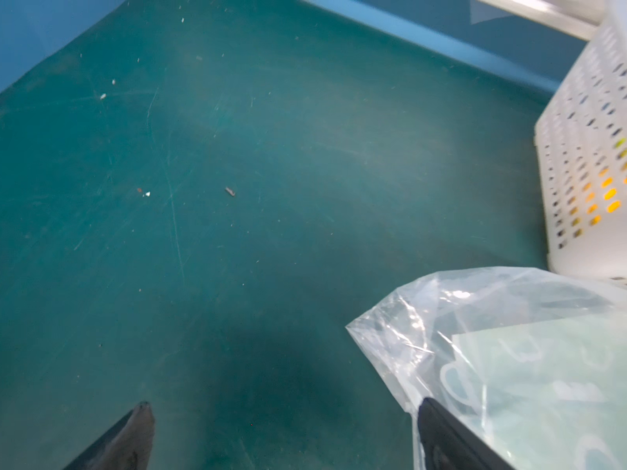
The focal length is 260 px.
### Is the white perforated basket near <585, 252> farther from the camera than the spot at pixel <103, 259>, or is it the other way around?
white perforated basket near <585, 252>

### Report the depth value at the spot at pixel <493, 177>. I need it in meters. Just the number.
0.266

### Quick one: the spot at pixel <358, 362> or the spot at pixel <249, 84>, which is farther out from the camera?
spot at pixel <249, 84>

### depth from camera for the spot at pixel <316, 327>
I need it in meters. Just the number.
0.168

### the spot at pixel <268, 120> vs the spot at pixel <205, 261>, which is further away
spot at pixel <268, 120>

